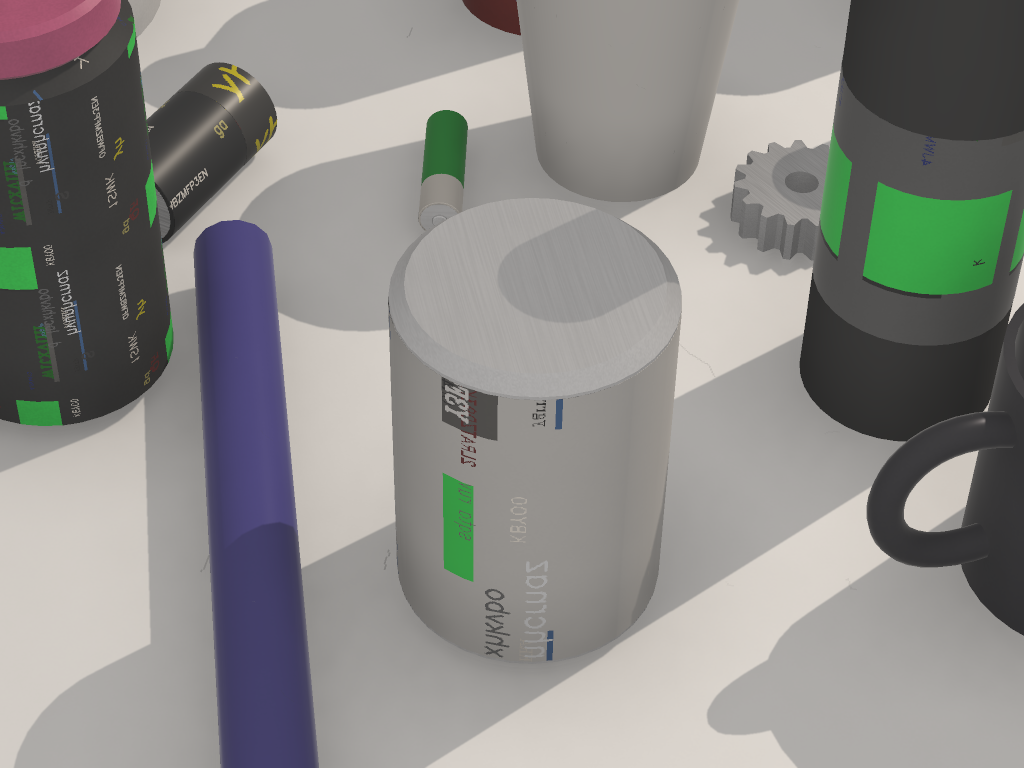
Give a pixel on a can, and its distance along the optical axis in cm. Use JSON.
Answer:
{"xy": [531, 426], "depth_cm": 55.0}

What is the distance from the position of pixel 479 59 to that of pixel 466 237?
9.92 inches

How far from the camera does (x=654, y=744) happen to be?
60.1cm

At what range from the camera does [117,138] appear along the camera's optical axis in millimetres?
620

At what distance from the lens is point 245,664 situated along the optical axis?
587 millimetres

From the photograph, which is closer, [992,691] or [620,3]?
[992,691]

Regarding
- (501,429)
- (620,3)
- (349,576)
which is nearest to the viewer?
(501,429)

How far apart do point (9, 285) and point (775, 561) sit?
231 millimetres

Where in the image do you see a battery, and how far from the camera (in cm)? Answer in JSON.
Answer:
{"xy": [443, 168], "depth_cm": 75.0}

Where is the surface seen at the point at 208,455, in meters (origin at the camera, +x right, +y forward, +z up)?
(-0.087, 0.648, -0.021)

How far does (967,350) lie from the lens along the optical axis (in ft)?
2.17

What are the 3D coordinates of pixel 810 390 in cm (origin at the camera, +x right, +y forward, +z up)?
(9.2, 69.4, -0.2)

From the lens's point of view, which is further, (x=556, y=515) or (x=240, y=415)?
(x=240, y=415)

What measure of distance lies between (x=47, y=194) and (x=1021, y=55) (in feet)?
0.86

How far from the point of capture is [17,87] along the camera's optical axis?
59.2cm

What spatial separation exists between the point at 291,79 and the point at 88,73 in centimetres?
21.2

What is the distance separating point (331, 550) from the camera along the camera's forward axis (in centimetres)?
64.8

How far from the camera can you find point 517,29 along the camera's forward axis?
32.56 inches

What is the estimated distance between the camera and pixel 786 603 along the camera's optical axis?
25.05 inches
